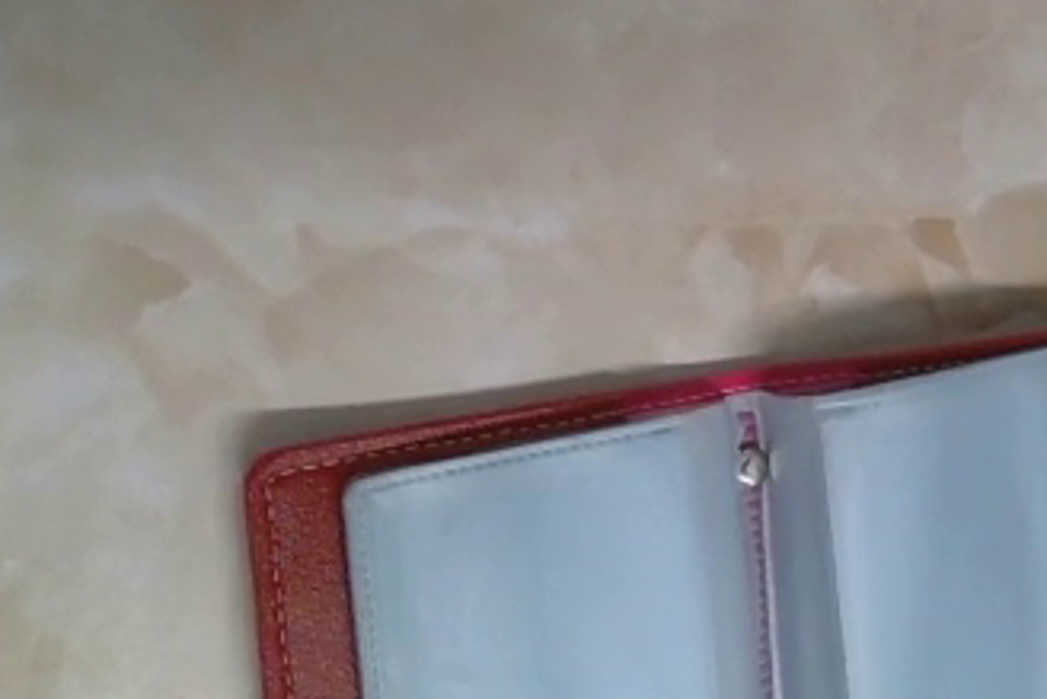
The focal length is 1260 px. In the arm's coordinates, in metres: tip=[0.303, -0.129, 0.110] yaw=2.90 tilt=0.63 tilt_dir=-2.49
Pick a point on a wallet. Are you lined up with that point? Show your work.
Wallet: at (751, 646)
Going straight down, the gripper lands at: (336, 425)
Gap right in the image ≈ 0.065 m
Gap up in the image ≈ -0.039 m
Image right, in the arm's axes = (cos(yaw), sin(yaw)) = (cos(2.90), sin(2.90)) = (-0.971, 0.239)
Image up, in the arm's axes = (-sin(yaw), cos(yaw)) = (-0.239, -0.971)
Move = gap right × image right + gap up × image up = 0.065 × (-0.971, 0.239) + (-0.039) × (-0.239, -0.971) = (-0.054, 0.053) m
Goal = tip + move = (0.303, -0.129) + (-0.054, 0.053) = (0.249, -0.076) m
Length of the move = √((-0.054)² + 0.053²) = 0.076 m
Lined up (within 0.02 m)? 0.076 ≥ 0.02, so no
